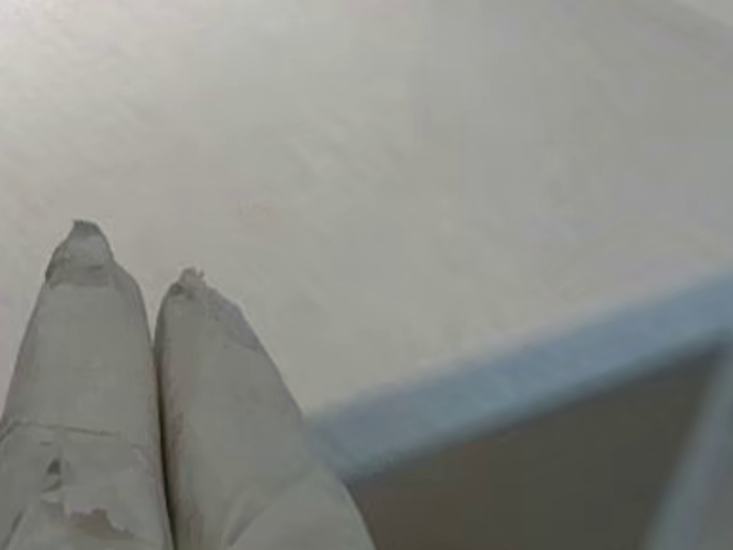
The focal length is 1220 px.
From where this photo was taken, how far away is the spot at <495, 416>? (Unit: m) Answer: 0.482 metres.
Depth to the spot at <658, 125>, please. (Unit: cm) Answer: 59.1 centimetres.
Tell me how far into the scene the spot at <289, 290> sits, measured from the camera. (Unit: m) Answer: 0.475 metres.
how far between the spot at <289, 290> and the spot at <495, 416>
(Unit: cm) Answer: 9.0 centimetres.
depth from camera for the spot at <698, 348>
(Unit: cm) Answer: 55.1 centimetres.
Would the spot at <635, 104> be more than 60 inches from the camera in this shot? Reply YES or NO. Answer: NO.
